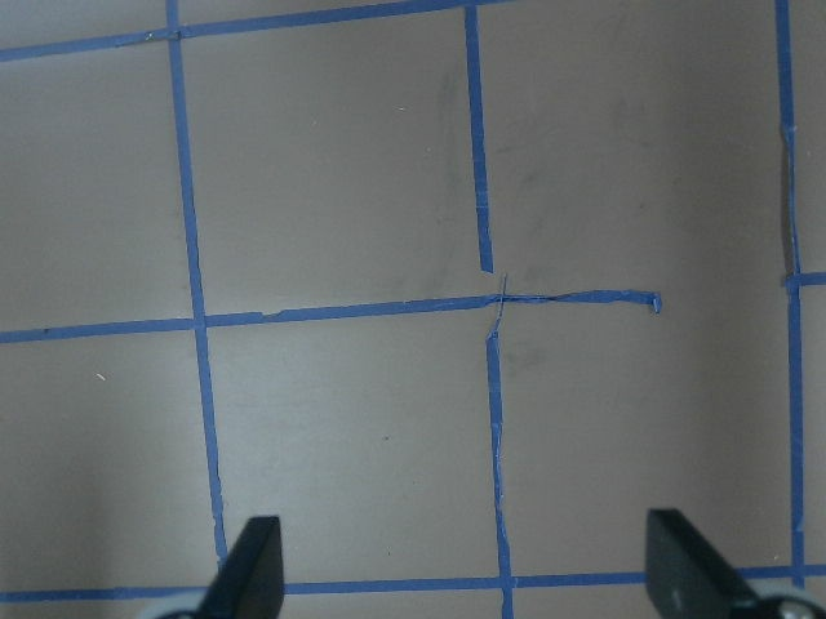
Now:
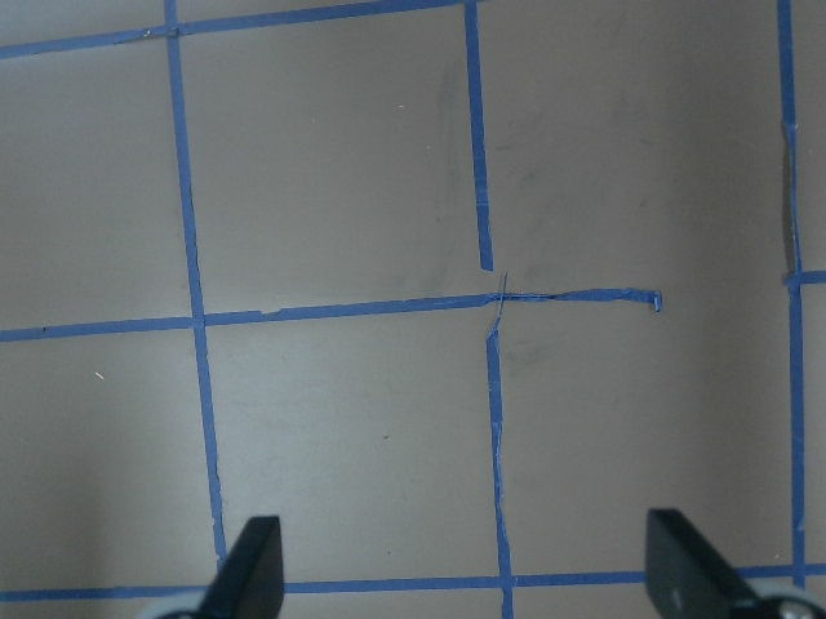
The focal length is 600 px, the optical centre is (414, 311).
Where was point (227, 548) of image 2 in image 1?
[228, 549]
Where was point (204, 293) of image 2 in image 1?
[205, 294]
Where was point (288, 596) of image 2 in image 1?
[288, 597]
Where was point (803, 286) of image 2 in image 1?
[802, 288]
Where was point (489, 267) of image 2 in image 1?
[489, 269]
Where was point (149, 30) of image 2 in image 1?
[150, 33]
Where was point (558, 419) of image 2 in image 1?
[558, 420]
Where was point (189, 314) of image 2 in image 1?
[190, 315]
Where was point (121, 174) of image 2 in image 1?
[123, 176]
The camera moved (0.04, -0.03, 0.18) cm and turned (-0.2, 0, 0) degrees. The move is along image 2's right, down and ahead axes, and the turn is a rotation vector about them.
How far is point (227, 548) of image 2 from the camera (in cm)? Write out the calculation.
Match in image 1: (228, 549)
Lens distortion: small
With the camera's turn undone = (228, 549) rotated by (0.2, 0, 0) degrees = (228, 547)
Disparity in x = 228 − 227 = 1 px, too small to triangulate
Depth by eye ≈ 52.2 cm
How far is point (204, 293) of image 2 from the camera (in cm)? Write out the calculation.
Match in image 1: (205, 294)
Lens distortion: small
With the camera's turn undone = (205, 294) rotated by (0.2, 0, 0) degrees = (205, 292)
Disparity in x = 205 − 204 = 1 px, too small to triangulate
Depth by eye ≈ 50.5 cm
